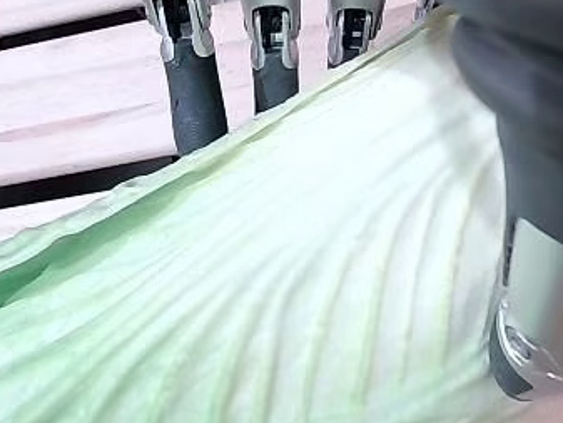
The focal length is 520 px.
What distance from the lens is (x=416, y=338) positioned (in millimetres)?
117

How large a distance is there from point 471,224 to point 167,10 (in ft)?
0.314

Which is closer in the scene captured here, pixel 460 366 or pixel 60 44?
pixel 460 366

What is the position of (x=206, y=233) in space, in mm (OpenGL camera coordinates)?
(-19, -5, -134)

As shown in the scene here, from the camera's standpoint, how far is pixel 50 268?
142 mm

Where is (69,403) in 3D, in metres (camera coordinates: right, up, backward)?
(-0.047, -0.042, -0.125)

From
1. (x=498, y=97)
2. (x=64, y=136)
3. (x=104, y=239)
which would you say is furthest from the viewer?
(x=64, y=136)

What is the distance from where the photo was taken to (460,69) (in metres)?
0.069

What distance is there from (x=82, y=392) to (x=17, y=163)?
13.0cm

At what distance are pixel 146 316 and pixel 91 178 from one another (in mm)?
100

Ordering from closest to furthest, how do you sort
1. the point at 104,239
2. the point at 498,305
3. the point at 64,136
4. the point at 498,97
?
the point at 498,97 → the point at 498,305 → the point at 104,239 → the point at 64,136

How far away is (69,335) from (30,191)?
4.13 inches

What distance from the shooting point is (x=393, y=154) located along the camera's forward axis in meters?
0.131

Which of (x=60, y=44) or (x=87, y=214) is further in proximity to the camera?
(x=60, y=44)

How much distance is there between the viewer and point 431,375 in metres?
0.116

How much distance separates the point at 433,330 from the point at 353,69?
72 mm

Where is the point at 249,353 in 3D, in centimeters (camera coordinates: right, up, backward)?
(-0.7, -3.2, -12.2)

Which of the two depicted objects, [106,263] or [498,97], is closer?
[498,97]

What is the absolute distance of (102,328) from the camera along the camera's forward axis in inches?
5.08

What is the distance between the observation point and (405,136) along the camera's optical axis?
13.2cm

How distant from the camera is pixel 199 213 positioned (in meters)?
0.137

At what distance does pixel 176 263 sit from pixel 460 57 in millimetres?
88

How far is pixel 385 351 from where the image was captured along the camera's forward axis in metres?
0.118
